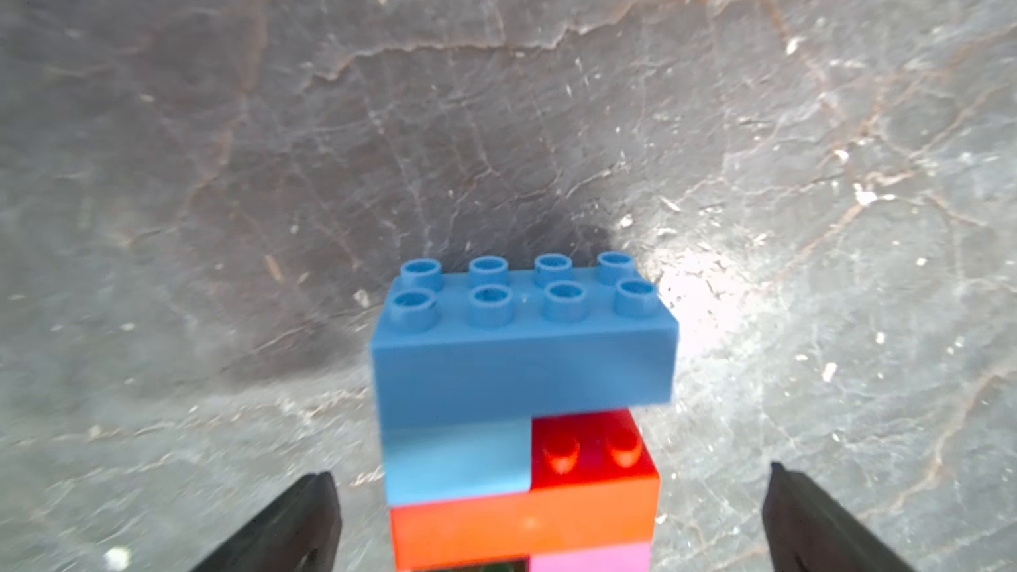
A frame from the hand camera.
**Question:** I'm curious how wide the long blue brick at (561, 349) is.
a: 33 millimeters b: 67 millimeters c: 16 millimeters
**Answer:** a

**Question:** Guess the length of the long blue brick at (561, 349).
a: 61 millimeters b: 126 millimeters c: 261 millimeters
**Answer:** a

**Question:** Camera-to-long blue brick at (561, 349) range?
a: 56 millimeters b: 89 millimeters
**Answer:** b

